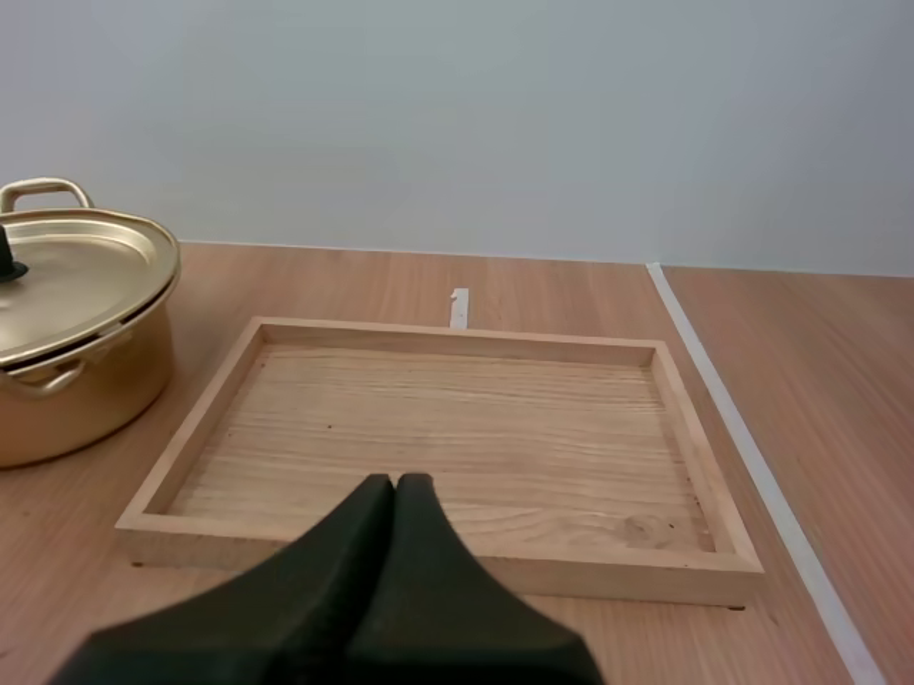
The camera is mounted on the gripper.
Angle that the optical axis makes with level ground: 36°
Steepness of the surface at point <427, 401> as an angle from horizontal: 0°
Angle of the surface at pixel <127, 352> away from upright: 15°
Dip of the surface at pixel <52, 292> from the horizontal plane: 7°
